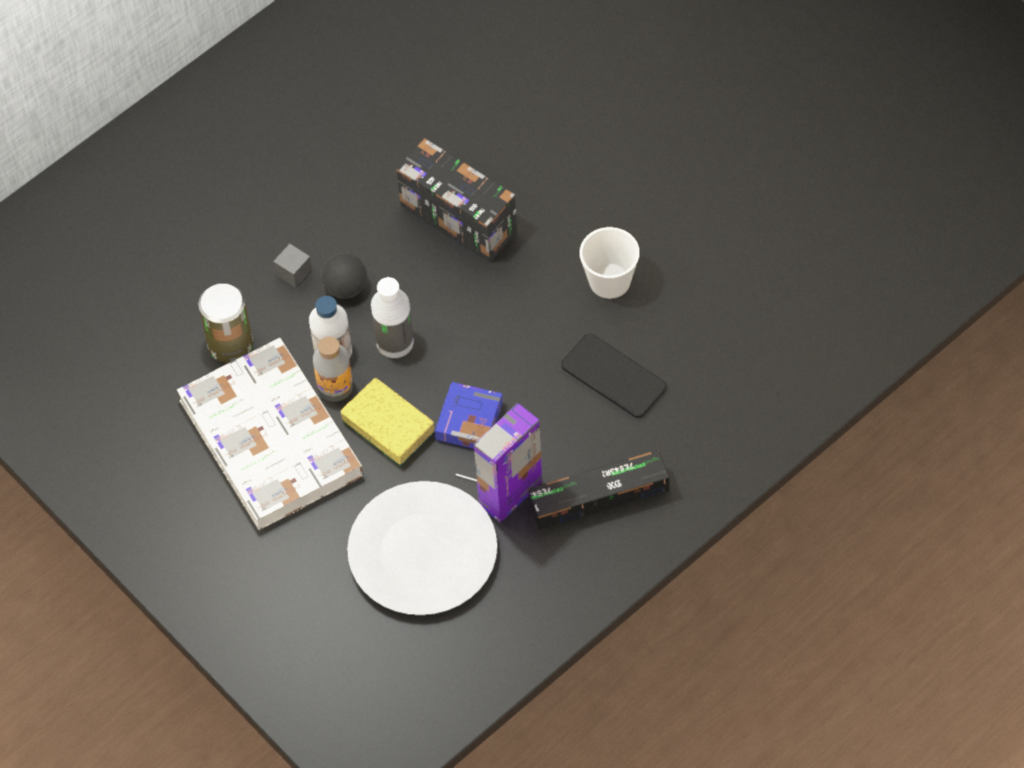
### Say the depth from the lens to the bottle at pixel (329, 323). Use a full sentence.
The bottle at pixel (329, 323) sits 4.57 m from the camera.

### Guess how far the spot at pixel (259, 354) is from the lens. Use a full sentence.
The estimated depth of the spot at pixel (259, 354) from the camera is 4.64 m.

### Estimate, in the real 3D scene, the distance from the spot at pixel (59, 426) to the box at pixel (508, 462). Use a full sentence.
The real-world distance between the spot at pixel (59, 426) and the box at pixel (508, 462) is approximately 0.68 m.

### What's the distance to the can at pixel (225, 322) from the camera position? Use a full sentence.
Along the camera's viewing axis, the can at pixel (225, 322) is 4.57 m out.

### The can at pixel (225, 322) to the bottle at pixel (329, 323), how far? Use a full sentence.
The distance from the can at pixel (225, 322) to the bottle at pixel (329, 323) is 0.15 m.

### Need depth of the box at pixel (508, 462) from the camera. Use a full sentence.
The depth at the box at pixel (508, 462) is 4.41 m.

